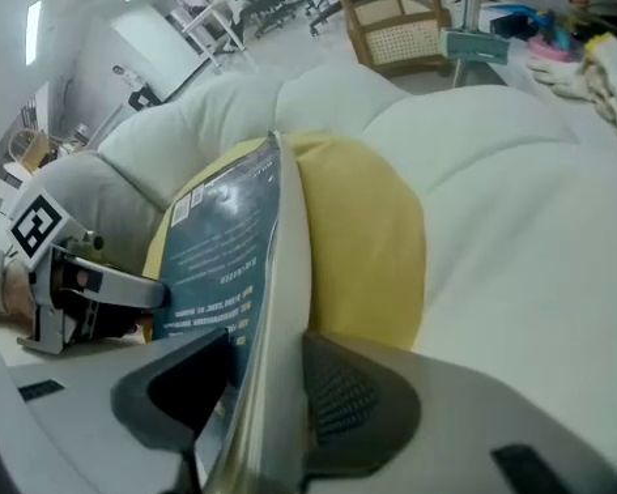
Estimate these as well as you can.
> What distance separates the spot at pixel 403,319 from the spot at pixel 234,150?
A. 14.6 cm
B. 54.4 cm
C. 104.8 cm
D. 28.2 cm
D.
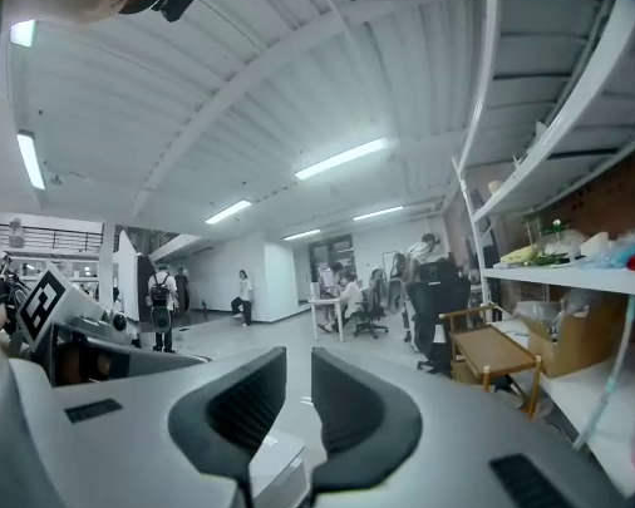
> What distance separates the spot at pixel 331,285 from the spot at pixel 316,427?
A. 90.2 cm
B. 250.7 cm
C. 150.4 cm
B.
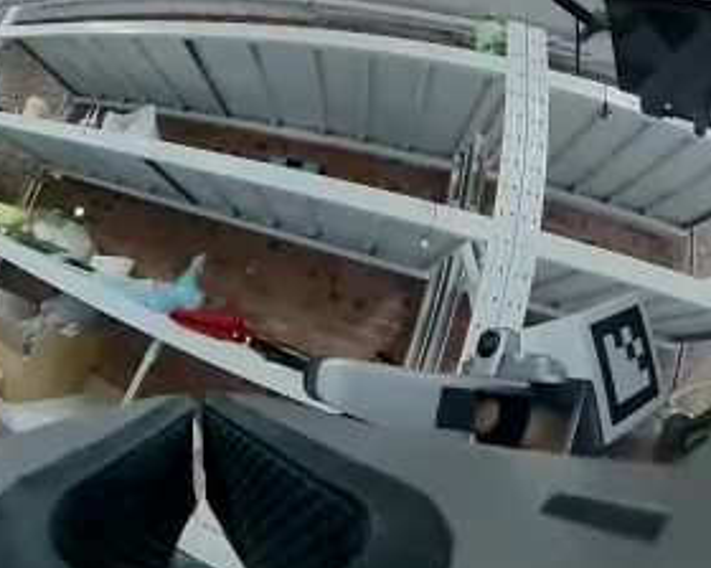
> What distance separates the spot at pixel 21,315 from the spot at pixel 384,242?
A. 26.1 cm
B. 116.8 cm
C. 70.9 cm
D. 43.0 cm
B.
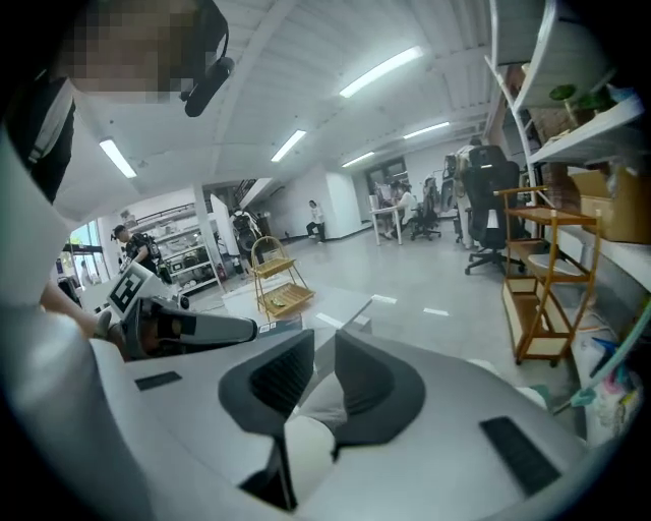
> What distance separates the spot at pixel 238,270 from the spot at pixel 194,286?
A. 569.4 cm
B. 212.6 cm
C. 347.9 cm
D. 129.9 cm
D.
